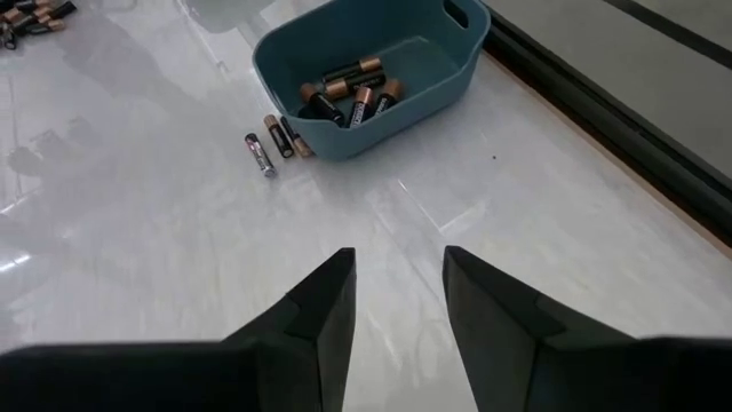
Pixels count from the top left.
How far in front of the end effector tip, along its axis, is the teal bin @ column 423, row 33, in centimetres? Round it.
25 centimetres

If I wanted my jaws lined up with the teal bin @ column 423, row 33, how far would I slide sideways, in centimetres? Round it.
4 centimetres to the right

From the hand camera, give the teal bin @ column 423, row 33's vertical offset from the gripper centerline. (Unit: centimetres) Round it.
8 centimetres up

